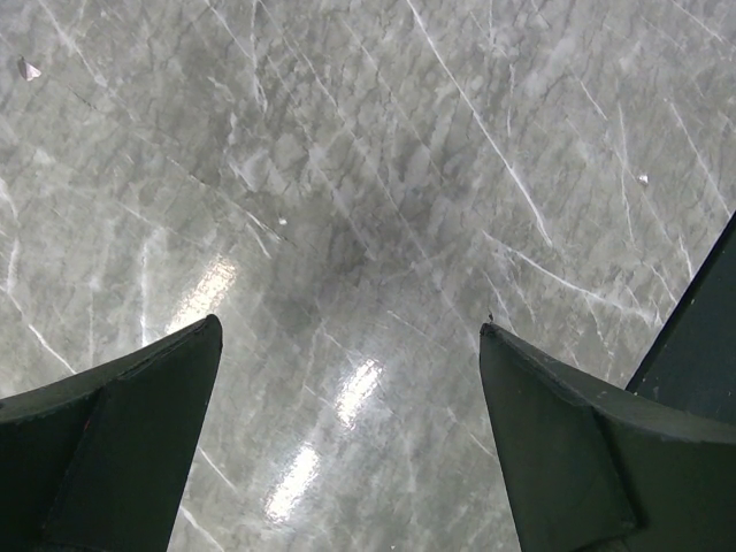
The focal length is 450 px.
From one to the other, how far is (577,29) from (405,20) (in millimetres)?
118

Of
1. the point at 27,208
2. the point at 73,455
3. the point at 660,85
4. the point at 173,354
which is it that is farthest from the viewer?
the point at 660,85

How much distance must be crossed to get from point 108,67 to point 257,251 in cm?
13.2

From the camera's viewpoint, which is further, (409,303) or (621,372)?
(621,372)

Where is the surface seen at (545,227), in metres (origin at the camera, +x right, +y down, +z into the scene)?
(0.118, -0.034, 0.296)

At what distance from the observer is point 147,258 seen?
0.26m

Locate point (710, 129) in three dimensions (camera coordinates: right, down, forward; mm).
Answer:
(242, -105, 313)

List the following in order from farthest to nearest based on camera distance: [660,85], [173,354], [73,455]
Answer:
[660,85], [173,354], [73,455]

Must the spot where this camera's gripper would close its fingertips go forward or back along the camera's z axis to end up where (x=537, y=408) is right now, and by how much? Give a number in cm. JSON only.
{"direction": "back", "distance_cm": 5.1}

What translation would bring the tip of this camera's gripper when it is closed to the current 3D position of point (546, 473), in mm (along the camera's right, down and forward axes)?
(44, 23, -56)

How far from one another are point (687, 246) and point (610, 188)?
0.239ft

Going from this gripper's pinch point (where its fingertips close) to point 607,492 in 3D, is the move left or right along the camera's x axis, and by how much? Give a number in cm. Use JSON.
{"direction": "right", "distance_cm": 4.4}

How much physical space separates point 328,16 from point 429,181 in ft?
0.38

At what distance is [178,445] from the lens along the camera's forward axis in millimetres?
118

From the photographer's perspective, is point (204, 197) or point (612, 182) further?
point (612, 182)

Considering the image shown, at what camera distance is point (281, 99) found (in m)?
0.27

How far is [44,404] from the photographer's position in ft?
0.25

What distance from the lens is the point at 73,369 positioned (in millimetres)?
255

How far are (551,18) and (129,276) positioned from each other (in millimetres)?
311

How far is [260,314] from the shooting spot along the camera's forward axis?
0.27 m

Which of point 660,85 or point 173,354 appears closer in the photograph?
point 173,354

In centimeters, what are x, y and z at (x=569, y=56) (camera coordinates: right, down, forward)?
(13.5, -14.7, 29.5)

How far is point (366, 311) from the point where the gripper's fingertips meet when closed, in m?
0.13

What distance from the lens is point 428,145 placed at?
28.2 cm

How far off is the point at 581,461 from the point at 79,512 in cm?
8.9

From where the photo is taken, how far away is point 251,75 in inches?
10.41

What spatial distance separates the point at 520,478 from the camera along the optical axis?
0.11 meters
